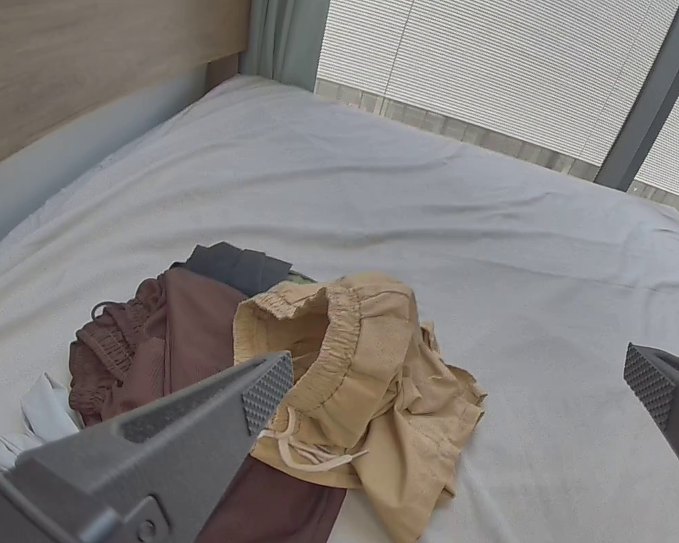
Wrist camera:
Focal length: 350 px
The estimated distance from the surface at <403, 101> to the surface at <580, 135> is 788mm.
The Euclidean distance from the surface at <389, 252> to the surface at <549, 467> measures 421mm.
The distance from the camera to the surface at <403, 101> is 1238mm.
The distance separating the surface at <654, 22> and the surface at <400, 202> is roughly 1341mm.
The front-to-back separation from the surface at <389, 252> back to the surface at <289, 72> is 485mm.
The surface at <400, 202> has a depth from the camera of 766mm.
The distance between the lens and the surface at <549, 467> is 389mm.
